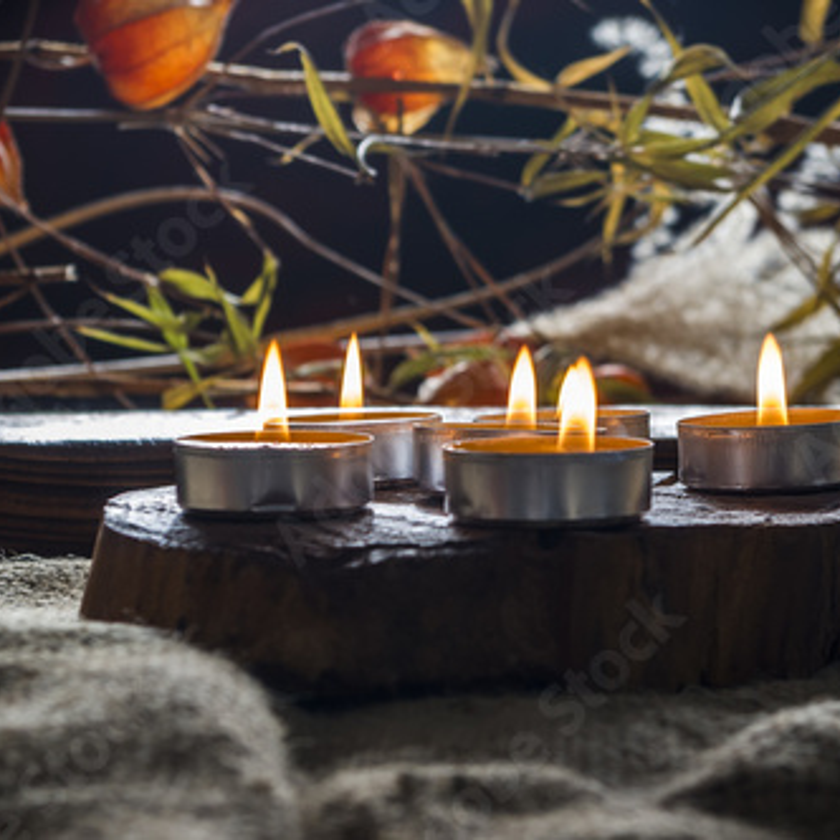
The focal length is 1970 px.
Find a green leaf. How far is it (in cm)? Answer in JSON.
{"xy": [800, 145], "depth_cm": 45.9}
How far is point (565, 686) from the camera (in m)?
0.353
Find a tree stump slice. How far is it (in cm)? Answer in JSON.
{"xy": [522, 588], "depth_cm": 35.2}
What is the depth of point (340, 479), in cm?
36.7
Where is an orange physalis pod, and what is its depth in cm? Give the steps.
Location: (403, 67)
Edges: (352, 117), (444, 34)
Span in pixels = sqrt((444 - 352)**2 + (117 - 34)**2) = 124 px
Real span ~ 3.2 cm
Distance = focal length * real span / span in pixels = 1970 * 3.2 / 124 = 50.8 cm
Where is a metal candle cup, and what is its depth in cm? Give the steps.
Location: (547, 481)
Edges: (446, 481), (648, 481)
Span in pixels = 648 - 446 = 202 px
Real span ~ 3.6 cm
Distance = focal length * real span / span in pixels = 1970 * 3.6 / 202 = 35.1 cm
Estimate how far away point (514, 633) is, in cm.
35.3
